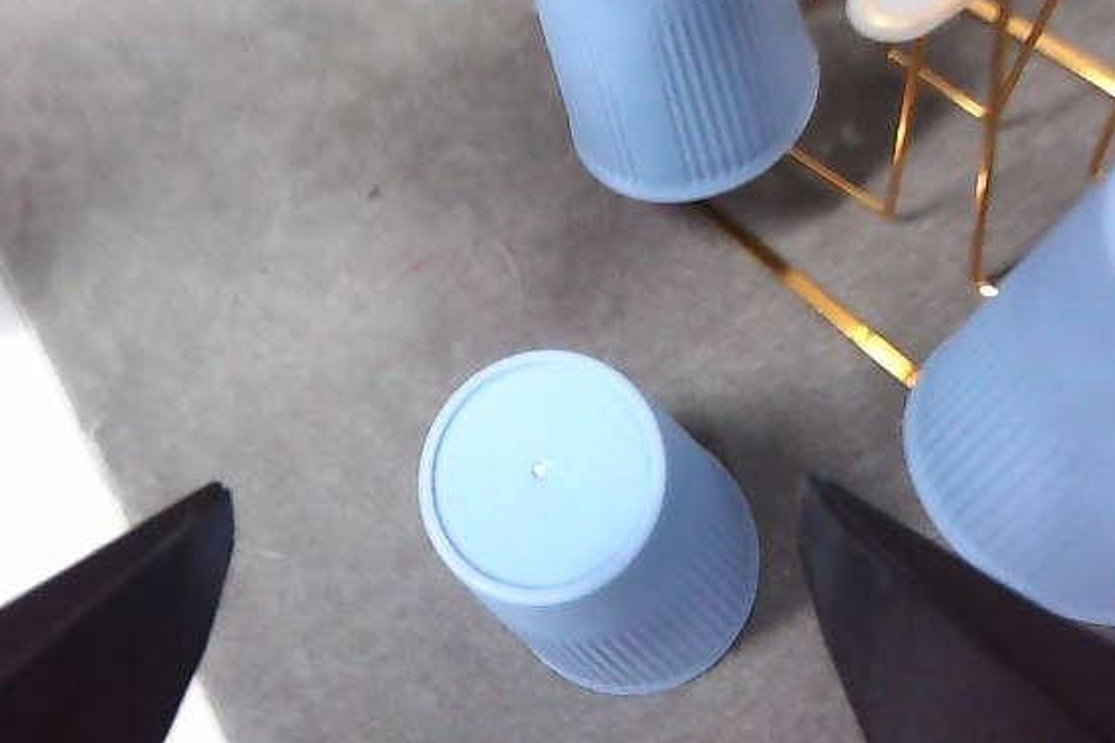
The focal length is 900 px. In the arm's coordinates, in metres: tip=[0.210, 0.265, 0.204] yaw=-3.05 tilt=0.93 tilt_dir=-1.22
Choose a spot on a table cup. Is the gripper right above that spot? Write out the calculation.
Table cup: pixel (588, 516)
Going straight down, the gripper lands at: (677, 650)
Error right in the picture ≈ -0.007 m
Error up in the picture ≈ 0.018 m
Picture right, in the arm's axes = (cos(yaw), sin(yaw)) = (cos(-3.05), sin(-3.05)) = (-0.996, -0.091)
Picture up, in the arm's axes = (-sin(yaw), cos(yaw)) = (0.091, -0.996)
Move = error right × picture right + error up × picture up = -0.007 × (-0.996, -0.091) + 0.018 × (0.091, -0.996) = (0.009, -0.017) m
Target = tip + move = (0.210, 0.265) + (0.009, -0.017) = (0.219, 0.248) m
Length of the move = √(0.009² + (-0.017)²) = 0.019 m
Lined up (within 0.02 m)? 0.019 < 0.02, so yes
